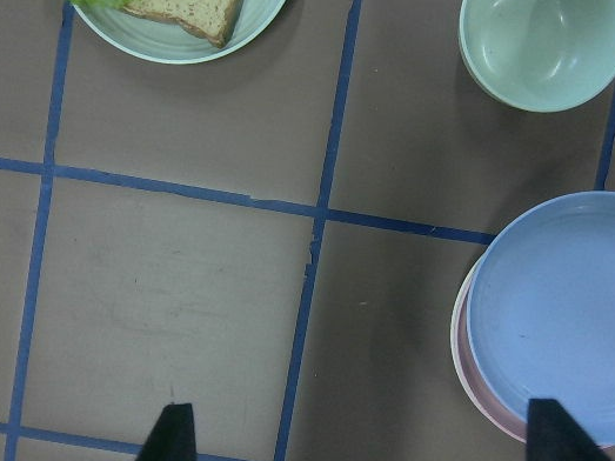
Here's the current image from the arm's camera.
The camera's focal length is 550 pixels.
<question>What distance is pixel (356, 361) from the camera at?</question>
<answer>approximately 49.9 cm</answer>
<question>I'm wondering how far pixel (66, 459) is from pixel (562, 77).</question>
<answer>approximately 55.5 cm</answer>
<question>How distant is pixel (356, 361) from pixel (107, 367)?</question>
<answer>approximately 22.5 cm</answer>
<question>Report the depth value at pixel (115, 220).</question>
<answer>approximately 48.5 cm</answer>
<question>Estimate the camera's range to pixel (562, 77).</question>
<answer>approximately 45.7 cm</answer>
